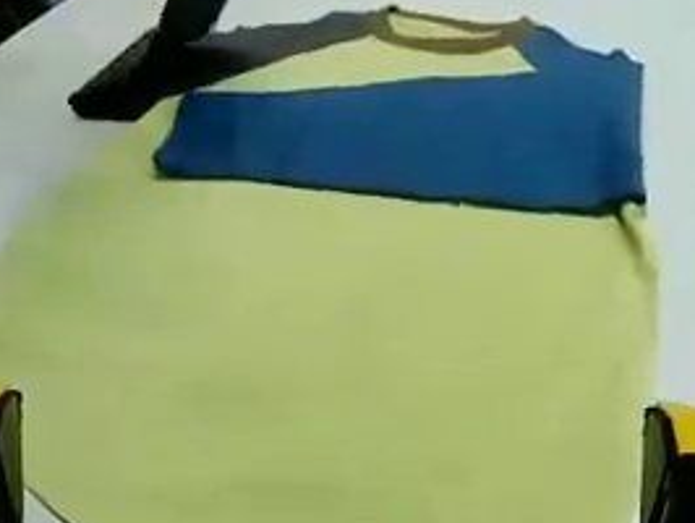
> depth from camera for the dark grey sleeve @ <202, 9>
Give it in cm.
I'd say 32.5 cm.
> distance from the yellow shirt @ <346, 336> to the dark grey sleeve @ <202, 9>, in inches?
Looks like 9.1 in.
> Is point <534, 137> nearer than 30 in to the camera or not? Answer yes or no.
yes
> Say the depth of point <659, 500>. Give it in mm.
81 mm, roughly.
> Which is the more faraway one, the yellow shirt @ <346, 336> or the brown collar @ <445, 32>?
The brown collar sits farther back.
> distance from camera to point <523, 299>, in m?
That's 0.243 m.
